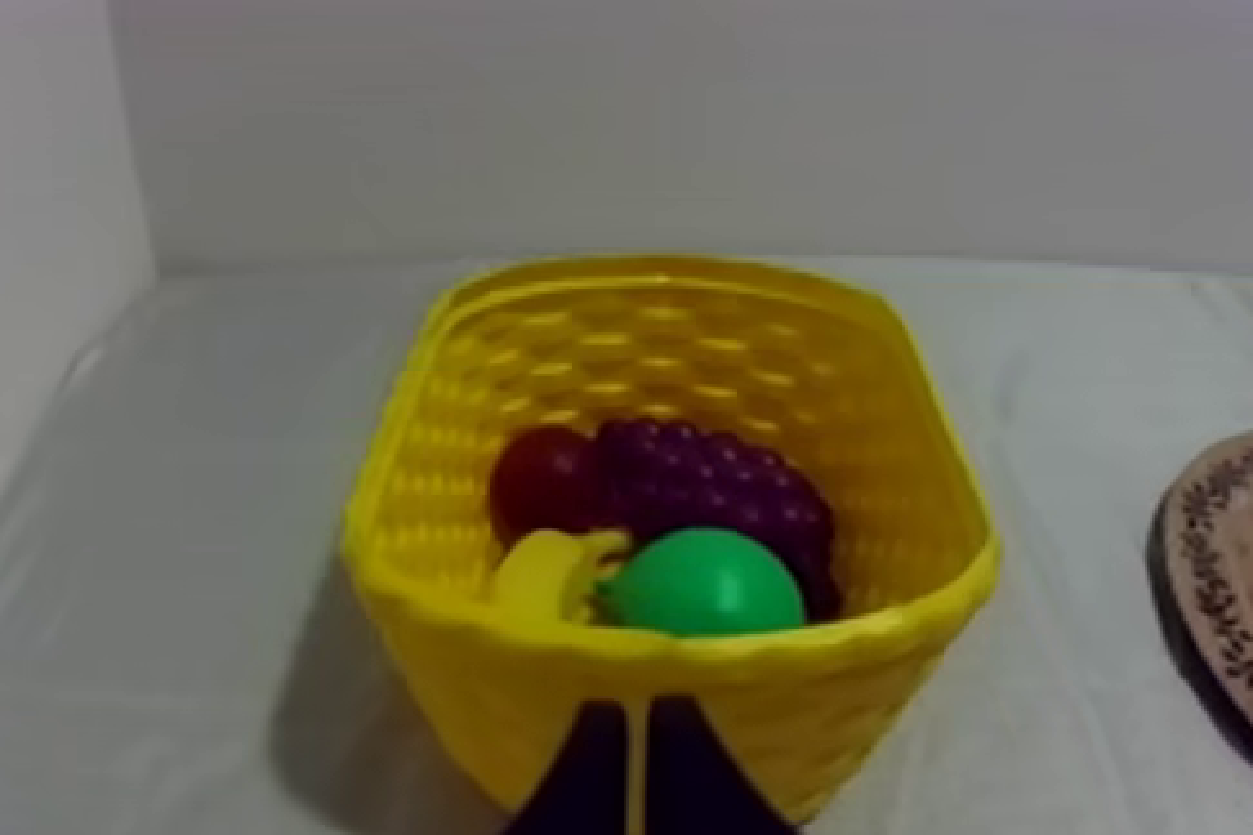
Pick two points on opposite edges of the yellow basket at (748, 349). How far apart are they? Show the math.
True size ≈ 18.4 cm
Edges: (354, 578), (984, 502)
Size in pixels = √((984 − 354)² + (578 − 502)²) = 635 px
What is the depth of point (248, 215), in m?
0.678
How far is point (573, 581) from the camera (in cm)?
37.2
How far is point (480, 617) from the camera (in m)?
0.250
